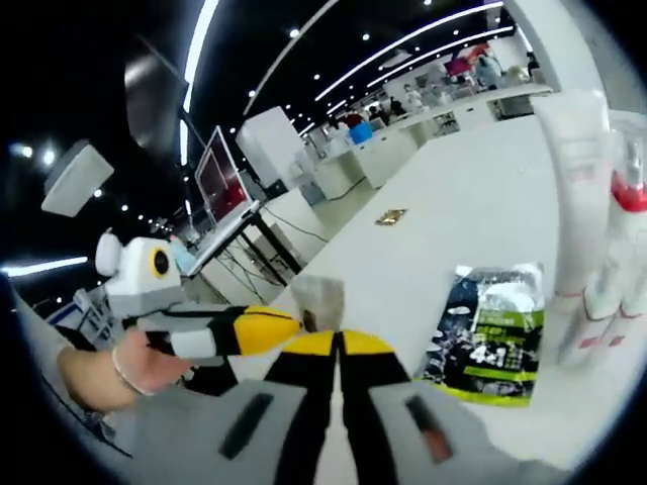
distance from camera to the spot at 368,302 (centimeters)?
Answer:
Approx. 29.1 cm.
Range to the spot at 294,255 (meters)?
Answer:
Approx. 2.103 m.
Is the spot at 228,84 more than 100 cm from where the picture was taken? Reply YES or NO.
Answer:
YES.
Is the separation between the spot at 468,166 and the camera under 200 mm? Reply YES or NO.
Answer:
NO.
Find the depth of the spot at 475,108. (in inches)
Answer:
Approx. 56.2 in.
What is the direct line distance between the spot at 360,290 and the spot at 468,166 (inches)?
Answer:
Approx. 17.1 in.
